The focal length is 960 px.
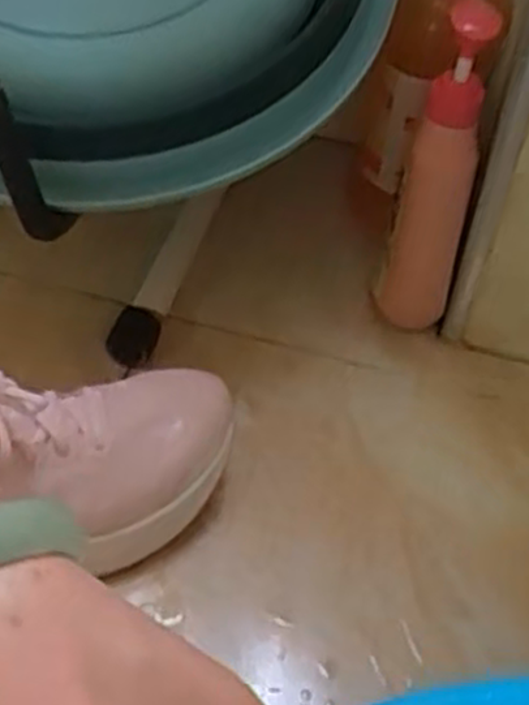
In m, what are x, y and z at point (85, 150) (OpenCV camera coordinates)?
(-0.102, -0.115, 0.549)

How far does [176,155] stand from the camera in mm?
558

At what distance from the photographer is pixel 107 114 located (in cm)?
54.7

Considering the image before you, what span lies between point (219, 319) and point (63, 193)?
18.5cm

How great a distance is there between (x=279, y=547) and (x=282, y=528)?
0.59 inches

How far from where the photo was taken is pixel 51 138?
21.38 inches

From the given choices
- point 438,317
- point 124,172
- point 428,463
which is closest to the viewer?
point 124,172

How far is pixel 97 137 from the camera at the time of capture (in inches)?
21.56

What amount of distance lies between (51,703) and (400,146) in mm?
619

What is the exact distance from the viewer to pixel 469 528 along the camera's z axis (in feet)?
1.93

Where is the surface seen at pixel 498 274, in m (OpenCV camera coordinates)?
(0.160, -0.053, 0.663)

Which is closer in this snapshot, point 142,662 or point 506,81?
point 142,662

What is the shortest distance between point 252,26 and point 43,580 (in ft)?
1.50

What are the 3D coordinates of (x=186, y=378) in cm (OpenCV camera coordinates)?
(-4.6, 1.6, 57.1)

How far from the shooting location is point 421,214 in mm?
646

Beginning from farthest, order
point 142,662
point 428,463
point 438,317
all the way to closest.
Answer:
point 438,317, point 428,463, point 142,662

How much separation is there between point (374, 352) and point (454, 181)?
135 millimetres

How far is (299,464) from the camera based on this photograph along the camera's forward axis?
0.62 m

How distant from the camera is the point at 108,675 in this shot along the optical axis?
18.8cm

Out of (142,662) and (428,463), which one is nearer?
(142,662)

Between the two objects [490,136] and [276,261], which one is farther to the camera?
[276,261]

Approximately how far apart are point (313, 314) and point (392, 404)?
96 mm

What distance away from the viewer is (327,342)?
0.69m
